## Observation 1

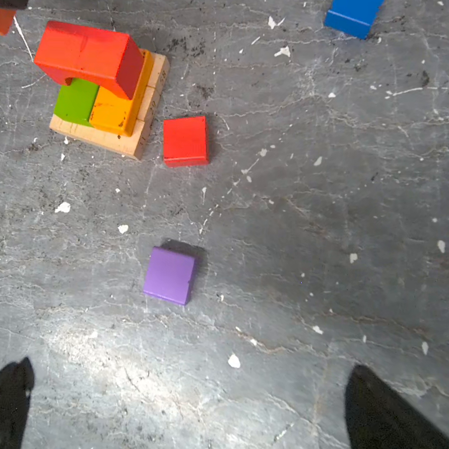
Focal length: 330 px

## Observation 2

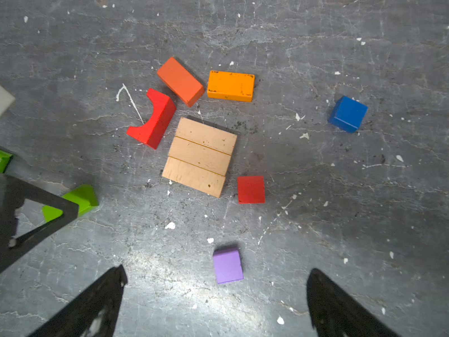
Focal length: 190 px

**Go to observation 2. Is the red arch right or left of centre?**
Left.

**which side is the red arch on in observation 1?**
Left.

